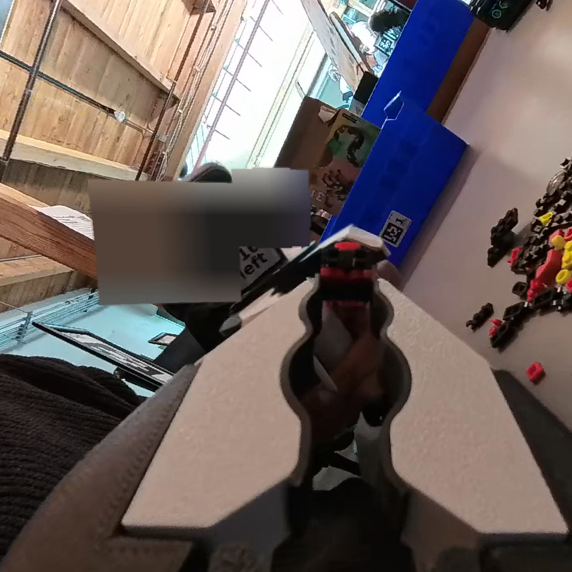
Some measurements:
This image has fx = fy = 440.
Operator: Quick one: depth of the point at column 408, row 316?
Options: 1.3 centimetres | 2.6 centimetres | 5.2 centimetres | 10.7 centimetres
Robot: 10.7 centimetres
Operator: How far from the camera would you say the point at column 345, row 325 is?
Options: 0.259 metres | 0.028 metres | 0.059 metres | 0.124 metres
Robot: 0.259 metres
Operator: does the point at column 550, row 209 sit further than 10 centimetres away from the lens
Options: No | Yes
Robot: Yes
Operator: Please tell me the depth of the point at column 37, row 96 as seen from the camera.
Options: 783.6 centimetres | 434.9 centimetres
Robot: 434.9 centimetres
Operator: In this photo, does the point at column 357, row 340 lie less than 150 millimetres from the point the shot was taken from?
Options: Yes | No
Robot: No
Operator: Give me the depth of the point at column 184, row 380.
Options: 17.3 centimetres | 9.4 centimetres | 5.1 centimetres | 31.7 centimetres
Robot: 9.4 centimetres
